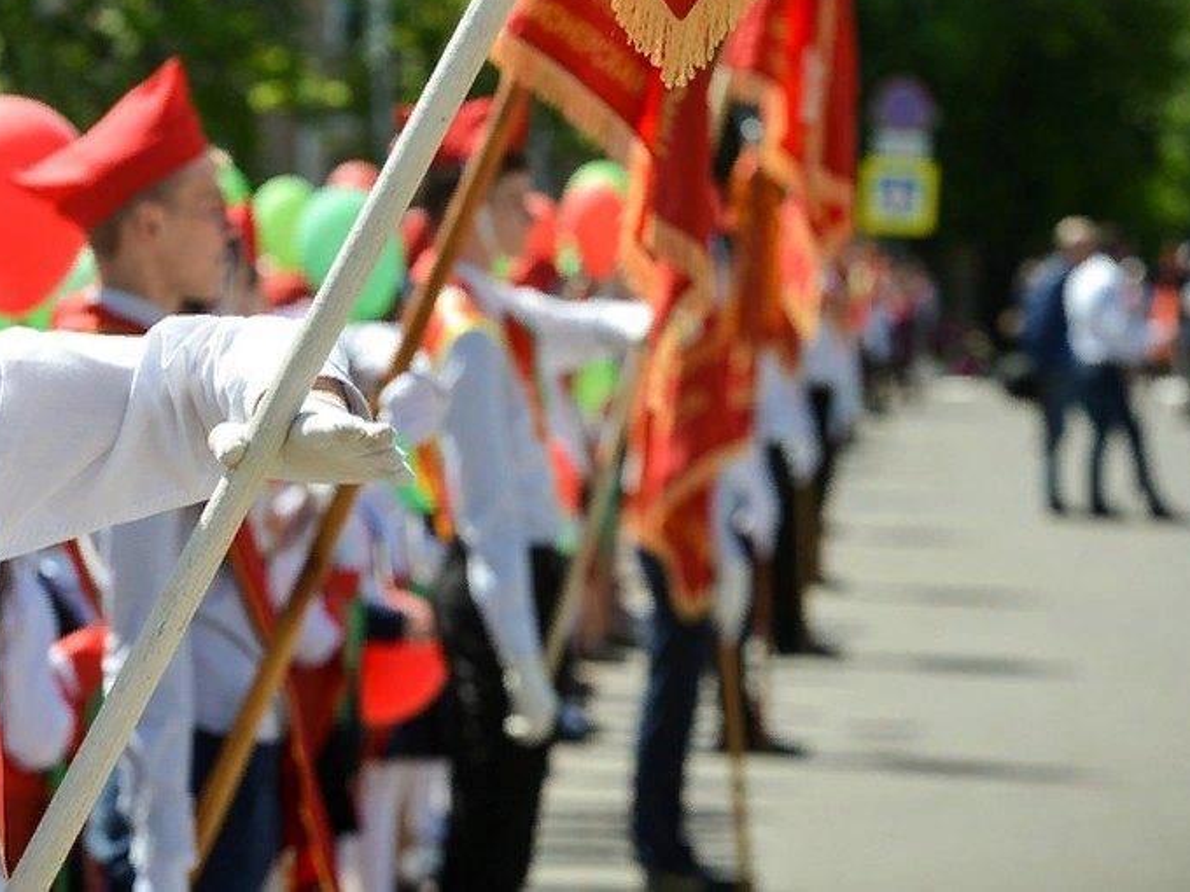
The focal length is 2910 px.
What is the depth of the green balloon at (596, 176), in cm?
1415.2
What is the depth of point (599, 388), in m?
12.977
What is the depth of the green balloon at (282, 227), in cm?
1003.9
